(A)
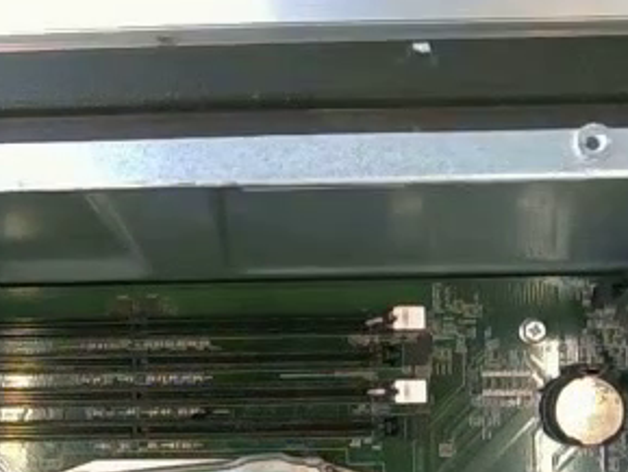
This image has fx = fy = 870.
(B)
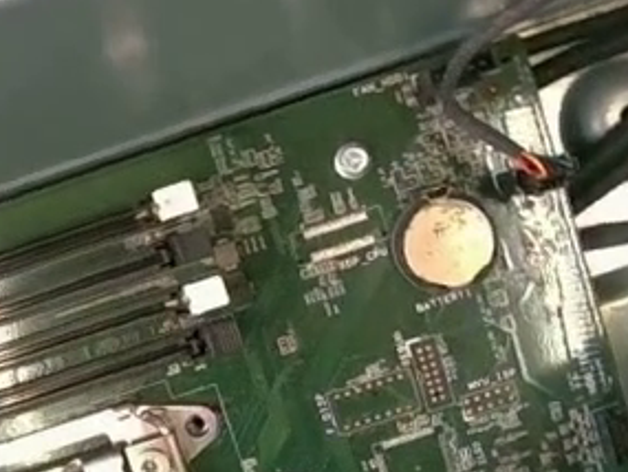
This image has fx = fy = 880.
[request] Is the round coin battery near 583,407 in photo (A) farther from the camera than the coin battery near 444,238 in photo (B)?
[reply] yes
